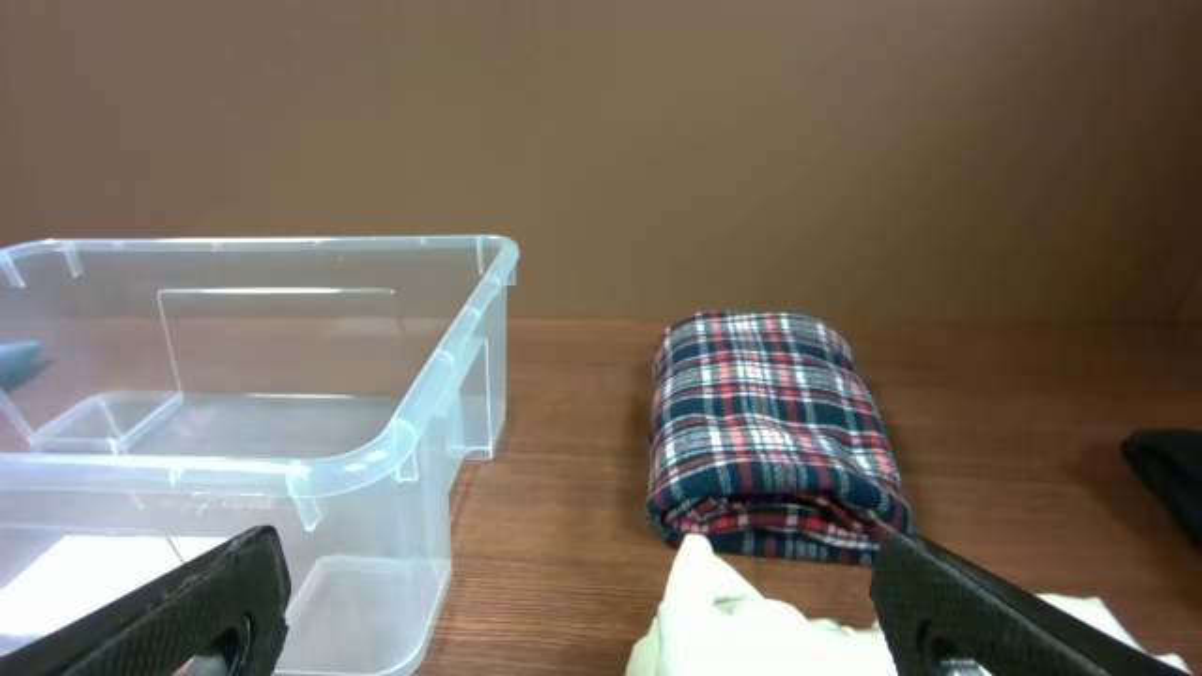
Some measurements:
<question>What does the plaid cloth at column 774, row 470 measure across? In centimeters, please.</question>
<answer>Roughly 13.7 centimeters.</answer>
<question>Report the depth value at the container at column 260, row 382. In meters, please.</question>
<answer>Roughly 0.502 meters.</answer>
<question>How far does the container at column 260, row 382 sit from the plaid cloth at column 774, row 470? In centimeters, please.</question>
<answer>Roughly 41.5 centimeters.</answer>
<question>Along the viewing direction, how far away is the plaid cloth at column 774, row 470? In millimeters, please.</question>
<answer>Roughly 323 millimeters.</answer>
